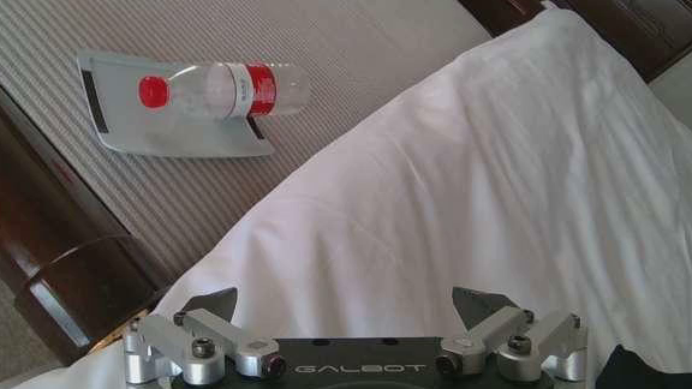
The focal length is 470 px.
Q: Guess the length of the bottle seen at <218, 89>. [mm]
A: 210 millimetres
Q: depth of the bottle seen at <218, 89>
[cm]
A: 52.6 centimetres
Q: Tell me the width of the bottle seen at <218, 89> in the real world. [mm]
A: 62 millimetres
